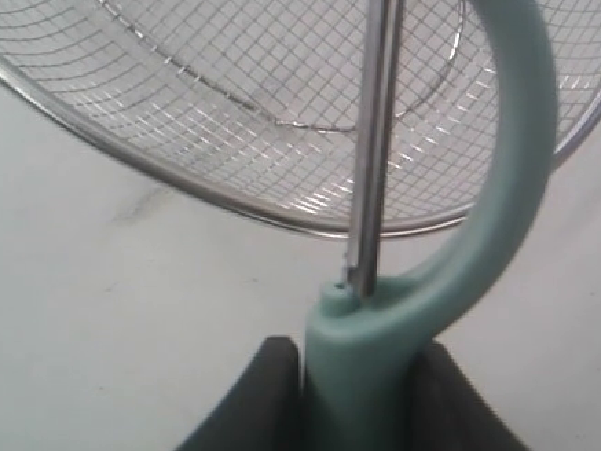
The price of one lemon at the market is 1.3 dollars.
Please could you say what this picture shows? It shows a gripper holding a green and metal utensil in front of a round wire mesh strainer or basket.
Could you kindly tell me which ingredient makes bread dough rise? Yeast
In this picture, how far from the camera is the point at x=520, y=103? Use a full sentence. From the lens, the point at x=520, y=103 is about 10.2 centimetres away.
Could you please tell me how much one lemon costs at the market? 1.3 dollars
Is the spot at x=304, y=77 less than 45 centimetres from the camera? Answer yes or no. yes
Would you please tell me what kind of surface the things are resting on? They are on a pale, whitish surface with faint grey marks.
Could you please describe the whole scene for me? A green, curved object with a metal rod is held up close to the camera, with dark gripper fingers visible at the bottom edge. Behind it, a round wire mesh basket or strainer with a metal rim rests on a pale surface.
